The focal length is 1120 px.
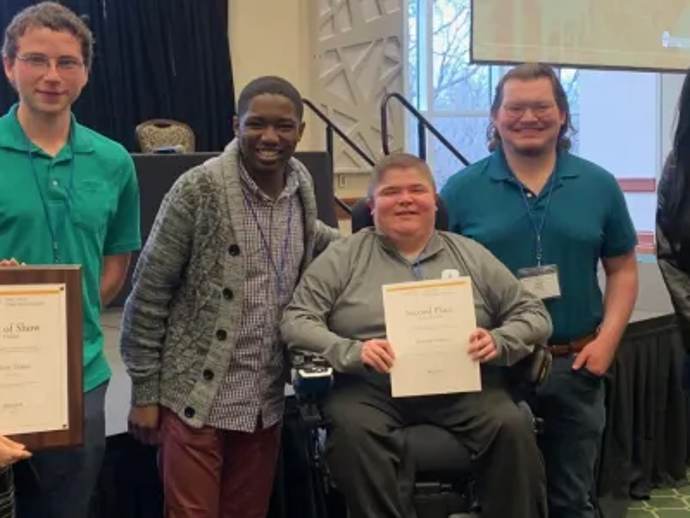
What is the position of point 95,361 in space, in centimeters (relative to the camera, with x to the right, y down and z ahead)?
(-46, 19, 207)

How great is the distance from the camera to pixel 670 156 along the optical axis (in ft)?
8.25

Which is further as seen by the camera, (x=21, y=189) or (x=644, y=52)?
(x=644, y=52)

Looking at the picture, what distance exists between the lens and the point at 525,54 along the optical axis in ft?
27.2

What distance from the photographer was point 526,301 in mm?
2353

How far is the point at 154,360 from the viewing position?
219 centimetres

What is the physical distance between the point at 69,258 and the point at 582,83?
10100mm

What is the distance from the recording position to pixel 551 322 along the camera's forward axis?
2390 mm

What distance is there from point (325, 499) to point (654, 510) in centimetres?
140

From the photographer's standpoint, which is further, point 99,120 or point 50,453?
point 99,120

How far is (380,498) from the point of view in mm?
2196

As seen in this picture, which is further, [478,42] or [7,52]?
[478,42]

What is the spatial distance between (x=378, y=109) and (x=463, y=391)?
5.71m

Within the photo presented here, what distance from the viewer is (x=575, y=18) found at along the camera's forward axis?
8.76m

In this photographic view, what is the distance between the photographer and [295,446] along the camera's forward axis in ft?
9.75

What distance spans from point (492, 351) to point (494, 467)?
24cm

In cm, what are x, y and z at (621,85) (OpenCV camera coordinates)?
(273, -171, 1112)

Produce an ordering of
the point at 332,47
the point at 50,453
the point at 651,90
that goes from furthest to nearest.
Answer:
1. the point at 651,90
2. the point at 332,47
3. the point at 50,453

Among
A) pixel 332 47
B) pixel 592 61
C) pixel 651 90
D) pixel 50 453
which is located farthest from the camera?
pixel 651 90

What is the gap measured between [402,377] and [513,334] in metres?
0.25

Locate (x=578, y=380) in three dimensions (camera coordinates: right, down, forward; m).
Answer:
(0.51, 0.27, 2.47)

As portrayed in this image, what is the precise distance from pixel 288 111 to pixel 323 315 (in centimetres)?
41

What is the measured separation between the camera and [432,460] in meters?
2.25
